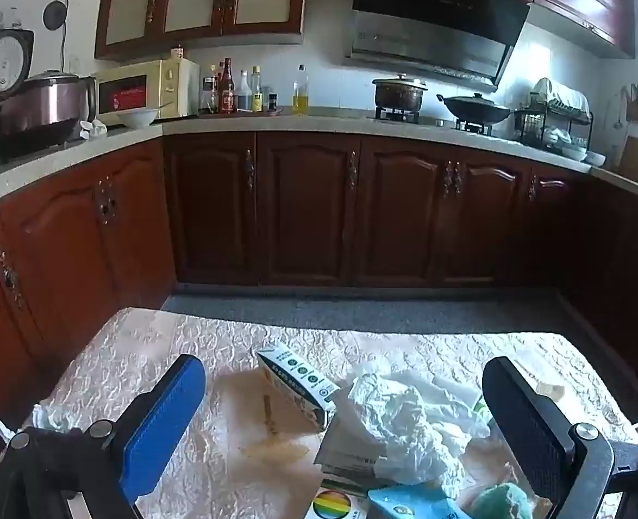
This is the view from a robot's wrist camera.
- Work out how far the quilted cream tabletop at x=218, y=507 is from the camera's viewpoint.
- About 9.6 inches from the camera.
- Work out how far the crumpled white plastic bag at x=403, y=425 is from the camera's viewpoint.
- About 10.3 inches from the camera.
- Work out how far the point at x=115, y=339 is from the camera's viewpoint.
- About 17.5 inches from the camera.
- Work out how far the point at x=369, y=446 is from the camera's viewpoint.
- About 10.7 inches from the camera.
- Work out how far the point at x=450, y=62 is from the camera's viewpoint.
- About 58.0 inches from the camera.
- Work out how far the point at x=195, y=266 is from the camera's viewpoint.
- About 56.0 inches from the camera.
